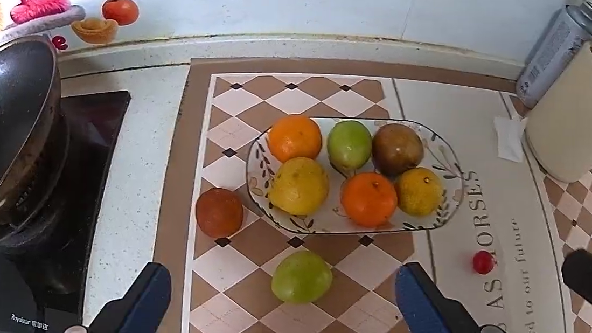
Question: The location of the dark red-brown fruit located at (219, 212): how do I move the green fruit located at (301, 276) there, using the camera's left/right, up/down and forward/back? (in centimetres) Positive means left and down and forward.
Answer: [8.4, -5.9, 3.0]

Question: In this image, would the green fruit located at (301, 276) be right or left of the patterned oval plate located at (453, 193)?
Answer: left

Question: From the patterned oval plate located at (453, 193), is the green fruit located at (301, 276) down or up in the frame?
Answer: down

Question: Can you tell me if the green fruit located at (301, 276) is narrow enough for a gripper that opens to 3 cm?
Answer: nope

